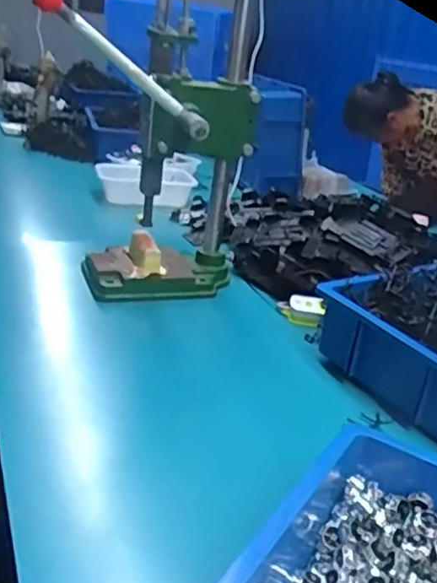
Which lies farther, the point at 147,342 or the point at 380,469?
the point at 147,342

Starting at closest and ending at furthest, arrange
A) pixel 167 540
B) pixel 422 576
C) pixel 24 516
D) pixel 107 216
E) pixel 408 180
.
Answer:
pixel 422 576 < pixel 24 516 < pixel 167 540 < pixel 107 216 < pixel 408 180

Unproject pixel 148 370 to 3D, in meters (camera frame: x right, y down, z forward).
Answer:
(-0.120, 0.137, 1.102)

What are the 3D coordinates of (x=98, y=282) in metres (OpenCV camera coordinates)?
(-0.211, -0.016, 1.130)

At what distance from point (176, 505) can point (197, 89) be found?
690mm

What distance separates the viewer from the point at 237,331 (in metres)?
1.111

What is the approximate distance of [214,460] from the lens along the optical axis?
1.024m

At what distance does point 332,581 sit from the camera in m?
0.554

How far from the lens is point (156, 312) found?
3.702ft

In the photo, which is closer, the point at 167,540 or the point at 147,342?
the point at 167,540

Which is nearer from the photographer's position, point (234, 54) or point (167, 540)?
point (167, 540)

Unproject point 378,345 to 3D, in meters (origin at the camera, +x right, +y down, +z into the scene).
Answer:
(0.225, 0.076, 0.889)

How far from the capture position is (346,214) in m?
1.362

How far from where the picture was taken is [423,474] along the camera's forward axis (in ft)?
2.158

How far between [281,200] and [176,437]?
65.5cm

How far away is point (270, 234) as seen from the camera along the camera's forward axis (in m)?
1.383

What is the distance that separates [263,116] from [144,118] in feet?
2.794

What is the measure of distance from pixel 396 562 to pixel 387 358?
34.8cm

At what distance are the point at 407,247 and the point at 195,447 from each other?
0.562 meters

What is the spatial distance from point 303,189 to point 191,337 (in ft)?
3.233

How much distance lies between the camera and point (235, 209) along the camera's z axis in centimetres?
151.1

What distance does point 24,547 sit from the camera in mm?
594

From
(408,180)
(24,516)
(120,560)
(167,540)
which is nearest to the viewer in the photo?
(24,516)
